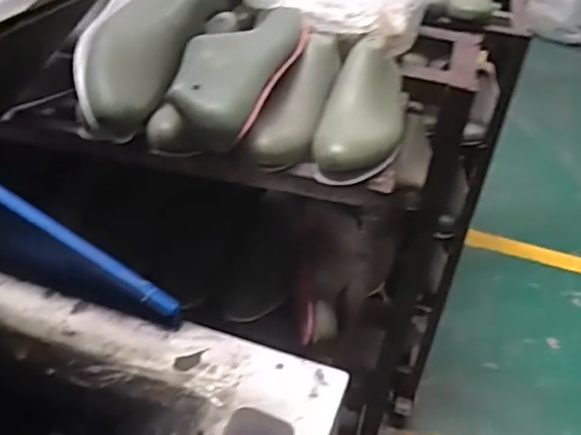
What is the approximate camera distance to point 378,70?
754 mm

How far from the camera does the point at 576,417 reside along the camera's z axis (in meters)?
1.771

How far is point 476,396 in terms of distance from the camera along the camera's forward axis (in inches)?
73.28

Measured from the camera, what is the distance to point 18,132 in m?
0.733

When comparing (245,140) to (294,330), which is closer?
(245,140)

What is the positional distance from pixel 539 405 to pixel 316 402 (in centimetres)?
138.5

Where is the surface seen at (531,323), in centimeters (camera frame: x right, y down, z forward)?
(86.3, 38.0, 222.8)

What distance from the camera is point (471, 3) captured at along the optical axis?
3.764ft

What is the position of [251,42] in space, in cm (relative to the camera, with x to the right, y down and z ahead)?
(-4.3, -19.4, 69.4)

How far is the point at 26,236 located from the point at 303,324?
1.165 ft

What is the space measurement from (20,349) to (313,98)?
1.443ft

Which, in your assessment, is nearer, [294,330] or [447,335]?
[294,330]

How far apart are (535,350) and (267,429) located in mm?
1722

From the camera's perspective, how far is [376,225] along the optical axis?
0.681m

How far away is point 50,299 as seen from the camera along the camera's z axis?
76.6cm

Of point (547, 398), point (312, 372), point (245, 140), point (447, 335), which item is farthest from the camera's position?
point (447, 335)

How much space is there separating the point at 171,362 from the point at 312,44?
0.405m

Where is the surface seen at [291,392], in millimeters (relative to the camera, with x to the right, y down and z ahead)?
(1, 191, 680)

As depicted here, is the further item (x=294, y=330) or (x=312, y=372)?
(x=294, y=330)

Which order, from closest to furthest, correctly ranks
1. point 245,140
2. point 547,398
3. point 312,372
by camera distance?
1. point 245,140
2. point 312,372
3. point 547,398

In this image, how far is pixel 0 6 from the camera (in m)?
0.362

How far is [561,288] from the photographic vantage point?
224.3 centimetres

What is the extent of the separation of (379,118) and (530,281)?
1.824 meters
